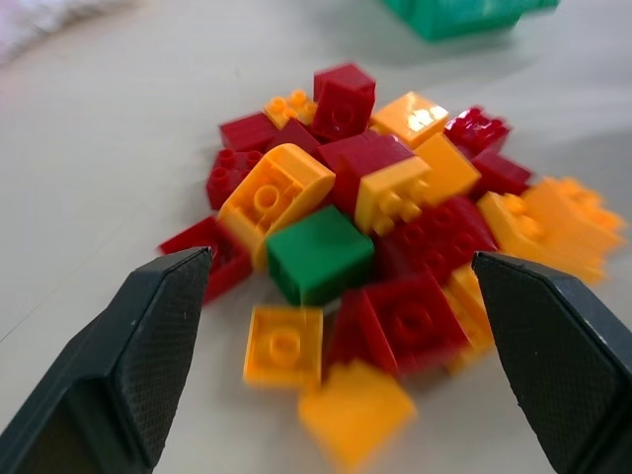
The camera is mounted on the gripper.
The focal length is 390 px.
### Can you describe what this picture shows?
A pile of red, orange and green plastic toy bricks sits on a pale surface between two dark gripper fingers, with a blurry green object in the background.

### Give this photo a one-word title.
Blocks

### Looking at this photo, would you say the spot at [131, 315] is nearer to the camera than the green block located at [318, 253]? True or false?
True.

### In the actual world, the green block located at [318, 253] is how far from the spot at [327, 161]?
0.045 metres.

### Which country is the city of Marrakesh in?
Morocco

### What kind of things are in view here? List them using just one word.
Bricks

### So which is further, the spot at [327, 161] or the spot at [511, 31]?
The spot at [511, 31].

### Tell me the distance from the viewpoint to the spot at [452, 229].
0.166 metres.

